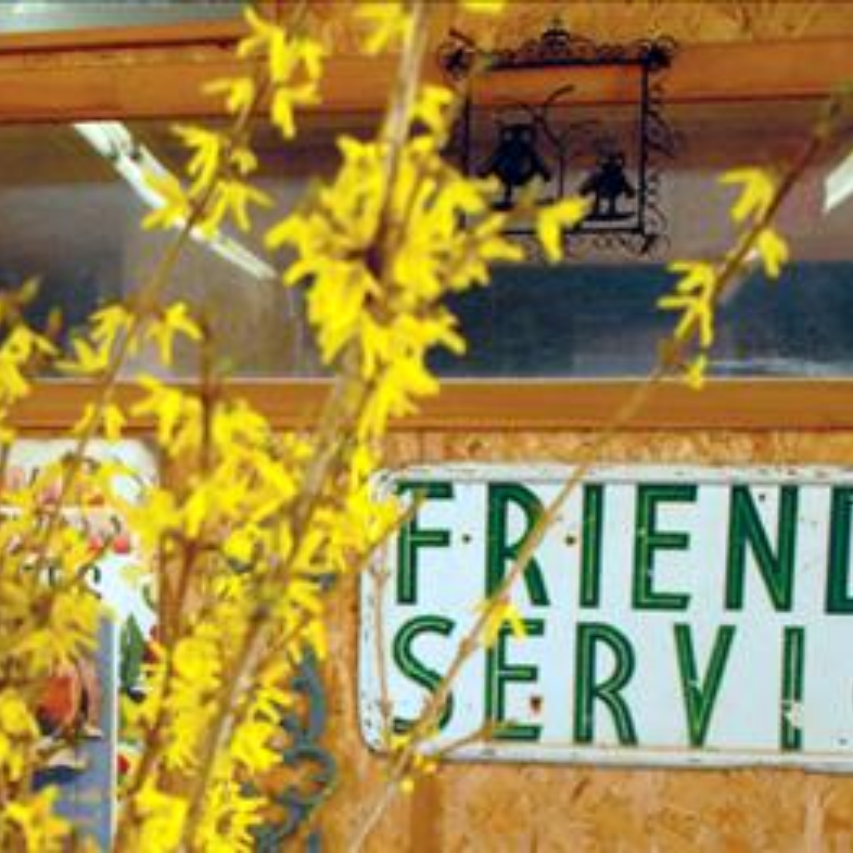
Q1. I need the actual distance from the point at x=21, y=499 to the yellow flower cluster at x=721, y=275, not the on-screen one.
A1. 41.9 cm

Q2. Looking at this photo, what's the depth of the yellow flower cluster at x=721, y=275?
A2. 84.7 cm

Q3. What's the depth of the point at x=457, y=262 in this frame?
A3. 81.2 cm

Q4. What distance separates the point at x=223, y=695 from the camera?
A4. 86.2 cm

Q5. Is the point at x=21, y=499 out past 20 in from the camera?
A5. yes

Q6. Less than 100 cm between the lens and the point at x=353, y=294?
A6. yes

